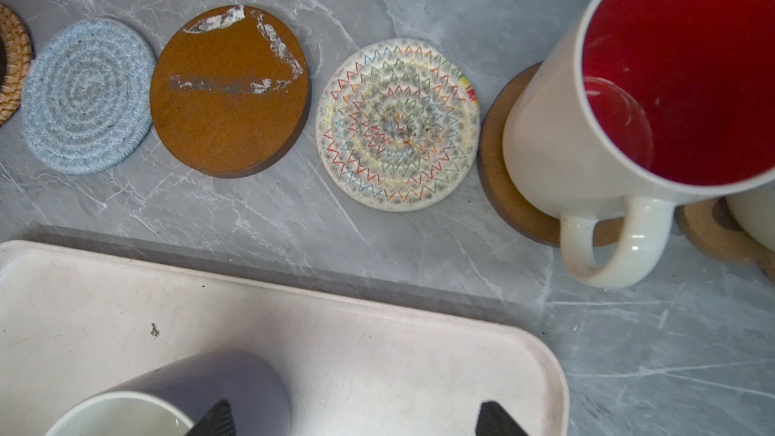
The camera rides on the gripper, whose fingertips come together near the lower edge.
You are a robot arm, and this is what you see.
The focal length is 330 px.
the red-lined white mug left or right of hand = right
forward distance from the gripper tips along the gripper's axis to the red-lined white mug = 11cm
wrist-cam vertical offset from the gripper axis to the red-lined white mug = up: 7cm
